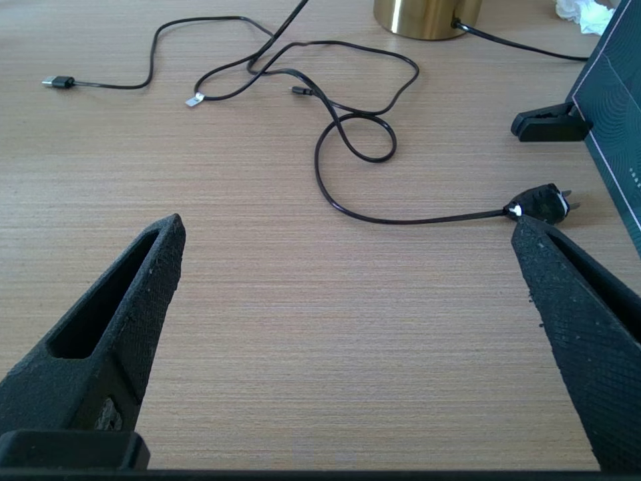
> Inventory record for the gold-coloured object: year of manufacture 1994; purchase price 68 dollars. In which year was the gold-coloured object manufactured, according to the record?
The gold-coloured object was manufactured in 1994.
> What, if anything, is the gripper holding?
Nothing is being held.
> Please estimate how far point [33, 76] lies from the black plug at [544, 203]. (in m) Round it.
0.51m
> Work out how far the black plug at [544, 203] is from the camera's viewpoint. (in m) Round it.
0.33m
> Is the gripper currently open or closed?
The gripper is open.
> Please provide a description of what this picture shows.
The picture shows a light wood-grain tabletop with tangled black cables, the base of a gold-coloured object, a dark panel with a black clip-like piece at the right, and two dark gripper fingers in the foreground.
